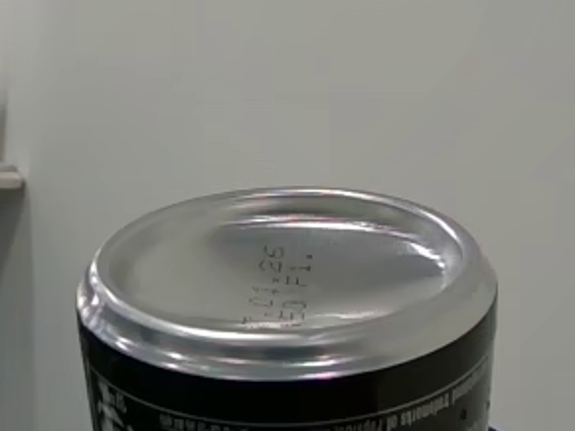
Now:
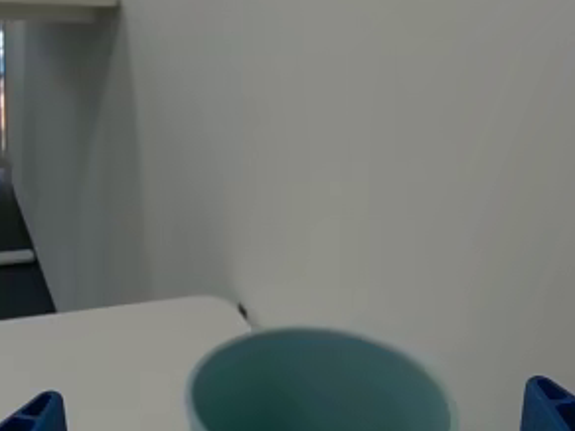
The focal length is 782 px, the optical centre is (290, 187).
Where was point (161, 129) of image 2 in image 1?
[57, 329]
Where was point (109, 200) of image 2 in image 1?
out of view
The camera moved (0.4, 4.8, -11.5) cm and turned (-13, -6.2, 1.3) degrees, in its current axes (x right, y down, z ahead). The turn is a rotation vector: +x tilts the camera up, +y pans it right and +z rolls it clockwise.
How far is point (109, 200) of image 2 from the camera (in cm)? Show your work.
Same point in image 1: out of view, so can't triangulate
Depth: about 166.4 cm
